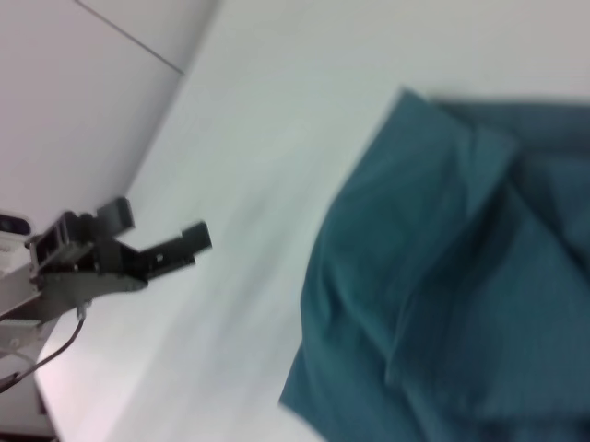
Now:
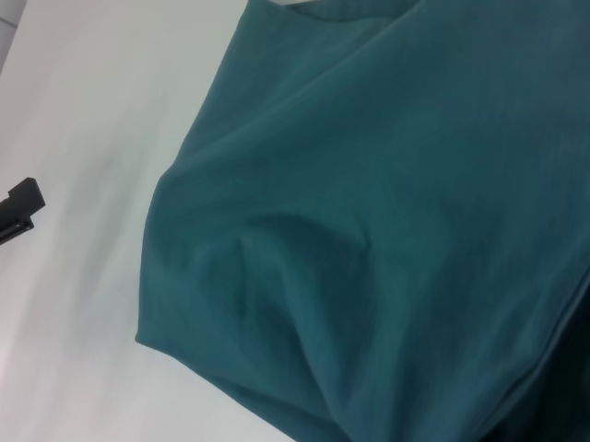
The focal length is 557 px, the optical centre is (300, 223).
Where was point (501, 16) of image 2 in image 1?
out of view
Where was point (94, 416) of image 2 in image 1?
out of view
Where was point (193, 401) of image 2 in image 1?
out of view
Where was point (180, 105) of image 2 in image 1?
[334, 166]
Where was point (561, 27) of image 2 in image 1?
out of view
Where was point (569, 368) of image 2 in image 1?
out of view
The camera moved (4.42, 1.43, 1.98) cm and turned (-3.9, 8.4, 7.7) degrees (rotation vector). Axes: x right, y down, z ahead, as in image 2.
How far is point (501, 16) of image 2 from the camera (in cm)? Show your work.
In image 1: out of view, so can't triangulate
Depth by eye ≈ 27.6 cm
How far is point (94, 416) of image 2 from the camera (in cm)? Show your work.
In image 1: out of view, so can't triangulate
Depth by eye ≈ 40.2 cm
